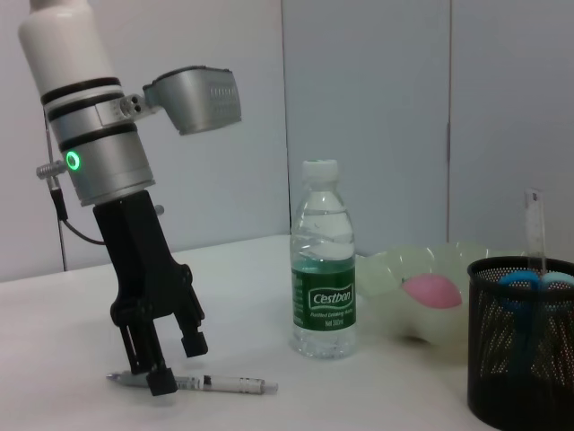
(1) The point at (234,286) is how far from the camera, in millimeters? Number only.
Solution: 726
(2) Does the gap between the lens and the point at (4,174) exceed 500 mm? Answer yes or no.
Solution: Yes.
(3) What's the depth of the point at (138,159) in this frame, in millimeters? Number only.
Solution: 405
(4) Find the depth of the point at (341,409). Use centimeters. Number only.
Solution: 41.1
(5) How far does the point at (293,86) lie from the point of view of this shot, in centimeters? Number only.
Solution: 96.2
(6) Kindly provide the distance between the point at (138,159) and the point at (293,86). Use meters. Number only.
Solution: 0.599
